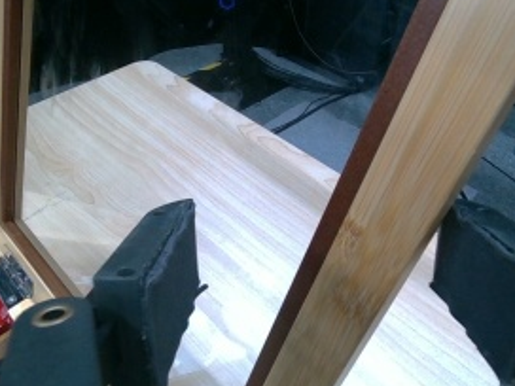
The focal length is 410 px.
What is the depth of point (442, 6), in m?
0.08
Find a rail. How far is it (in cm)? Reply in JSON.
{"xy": [373, 205], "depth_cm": 9.3}
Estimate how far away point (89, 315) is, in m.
0.06
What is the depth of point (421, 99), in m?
0.08
